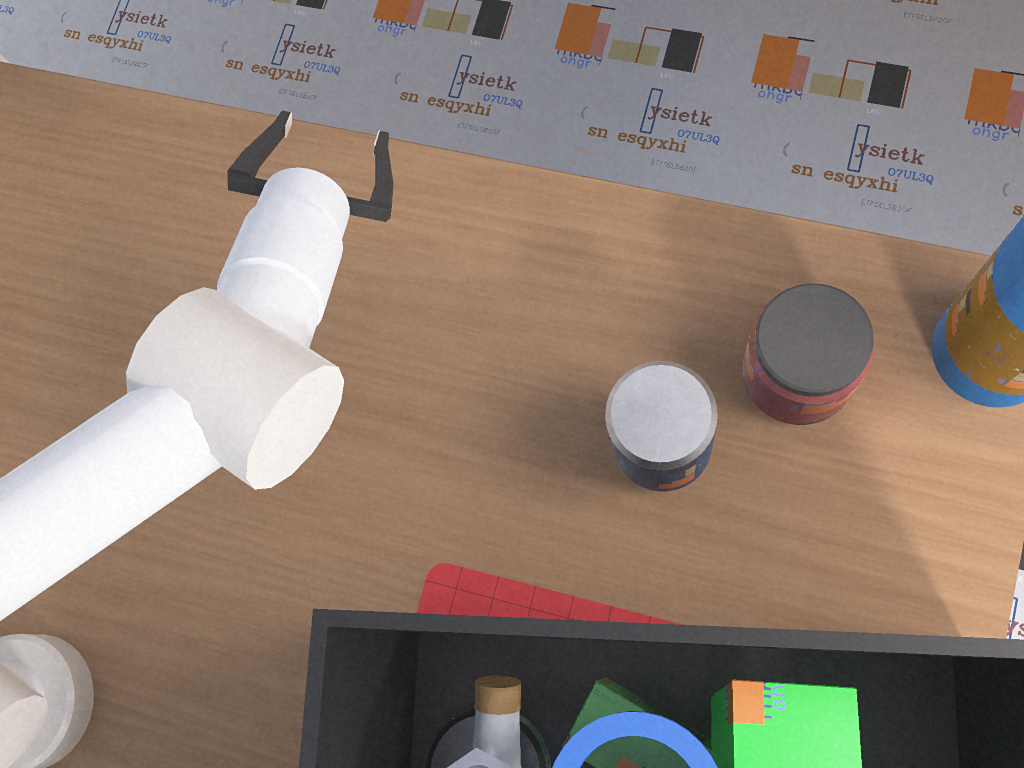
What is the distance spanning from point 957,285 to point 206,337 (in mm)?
559

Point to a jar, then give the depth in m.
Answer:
[807,353], 0.698 m

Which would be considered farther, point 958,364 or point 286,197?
point 958,364

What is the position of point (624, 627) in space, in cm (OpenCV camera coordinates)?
(6.0, 12.9, 55.1)

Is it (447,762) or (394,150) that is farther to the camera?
(394,150)

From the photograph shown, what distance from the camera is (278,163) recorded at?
904 millimetres

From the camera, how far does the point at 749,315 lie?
809 millimetres

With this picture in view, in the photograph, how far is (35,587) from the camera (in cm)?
53.0

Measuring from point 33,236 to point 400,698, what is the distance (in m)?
0.529

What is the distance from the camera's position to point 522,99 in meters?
1.880

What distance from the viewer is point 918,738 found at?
715 mm

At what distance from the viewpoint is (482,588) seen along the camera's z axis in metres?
0.787

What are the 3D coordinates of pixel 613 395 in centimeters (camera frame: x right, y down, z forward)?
(6.8, 0.8, 69.7)

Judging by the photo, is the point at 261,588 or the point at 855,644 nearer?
the point at 855,644

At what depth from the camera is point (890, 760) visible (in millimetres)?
714

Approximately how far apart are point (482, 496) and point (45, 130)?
1.747ft

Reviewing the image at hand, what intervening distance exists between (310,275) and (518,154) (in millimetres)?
1301

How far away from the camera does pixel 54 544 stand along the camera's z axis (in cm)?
52.2
